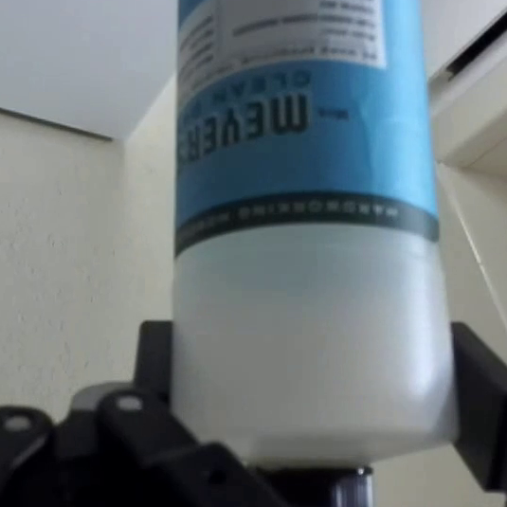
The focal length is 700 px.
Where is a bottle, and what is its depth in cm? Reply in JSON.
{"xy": [311, 370], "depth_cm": 13.2}
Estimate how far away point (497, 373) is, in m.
0.135
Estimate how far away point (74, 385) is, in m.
0.477
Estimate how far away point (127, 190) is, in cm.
59.3
